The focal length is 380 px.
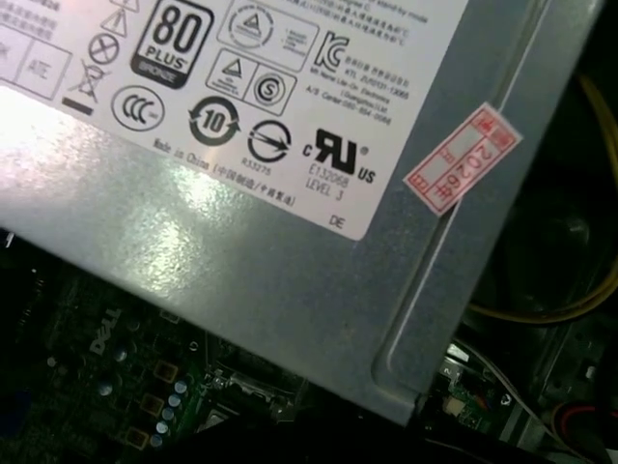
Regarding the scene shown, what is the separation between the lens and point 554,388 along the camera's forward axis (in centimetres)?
18.6

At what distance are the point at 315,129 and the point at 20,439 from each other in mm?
242

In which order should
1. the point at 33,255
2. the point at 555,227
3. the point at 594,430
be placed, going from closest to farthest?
the point at 594,430, the point at 33,255, the point at 555,227

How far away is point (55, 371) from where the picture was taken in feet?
0.65

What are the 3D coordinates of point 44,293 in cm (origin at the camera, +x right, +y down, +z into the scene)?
(-13.8, 3.0, 19.7)

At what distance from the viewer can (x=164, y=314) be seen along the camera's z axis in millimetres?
194

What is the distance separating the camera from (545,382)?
0.19 meters

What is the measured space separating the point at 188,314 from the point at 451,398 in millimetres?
171

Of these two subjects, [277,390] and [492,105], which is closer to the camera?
[492,105]

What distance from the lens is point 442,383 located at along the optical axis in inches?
6.96

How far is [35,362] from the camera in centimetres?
19.6

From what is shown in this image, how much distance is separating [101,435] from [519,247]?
0.772 feet

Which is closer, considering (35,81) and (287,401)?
(35,81)

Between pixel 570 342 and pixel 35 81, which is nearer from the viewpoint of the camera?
pixel 35 81

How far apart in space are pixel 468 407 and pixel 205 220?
0.597 ft

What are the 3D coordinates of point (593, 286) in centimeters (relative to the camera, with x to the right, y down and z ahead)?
(14.2, 2.5, 18.9)

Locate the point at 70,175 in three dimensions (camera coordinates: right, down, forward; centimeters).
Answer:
(-3.4, -0.9, 5.3)

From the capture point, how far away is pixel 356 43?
0.05 m

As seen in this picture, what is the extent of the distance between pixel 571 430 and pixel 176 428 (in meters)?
0.18

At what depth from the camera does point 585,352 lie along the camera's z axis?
0.18 meters

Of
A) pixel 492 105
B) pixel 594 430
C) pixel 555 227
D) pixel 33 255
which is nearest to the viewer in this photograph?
pixel 492 105

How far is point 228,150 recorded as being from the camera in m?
0.05

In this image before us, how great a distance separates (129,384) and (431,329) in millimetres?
192
